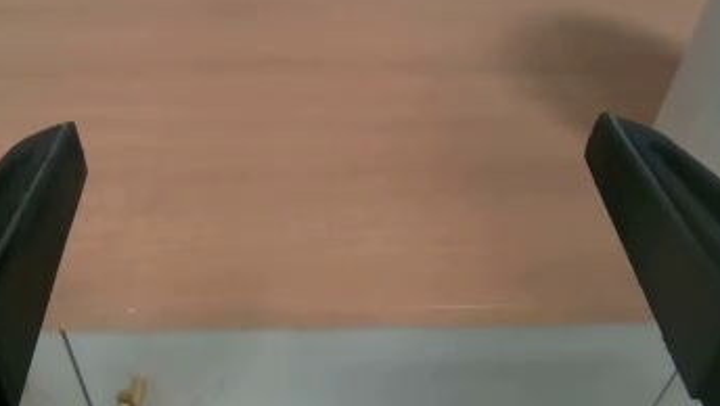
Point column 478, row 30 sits 60.7 centimetres from the camera.
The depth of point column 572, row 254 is 40.9 centimetres.
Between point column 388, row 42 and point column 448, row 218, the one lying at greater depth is point column 388, row 42.
